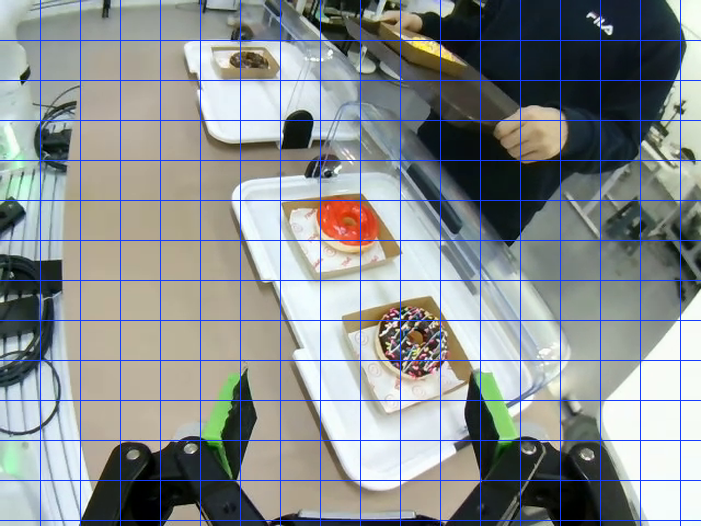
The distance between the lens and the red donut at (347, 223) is 56.9 cm.
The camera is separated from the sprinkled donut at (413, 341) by 47.1 cm.
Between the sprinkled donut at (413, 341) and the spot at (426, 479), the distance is 16.7 cm.
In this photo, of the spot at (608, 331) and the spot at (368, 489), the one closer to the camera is the spot at (368, 489).
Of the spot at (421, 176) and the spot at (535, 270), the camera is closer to the spot at (421, 176).
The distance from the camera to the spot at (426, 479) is 40.9 cm.
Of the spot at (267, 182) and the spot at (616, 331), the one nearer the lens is the spot at (267, 182).
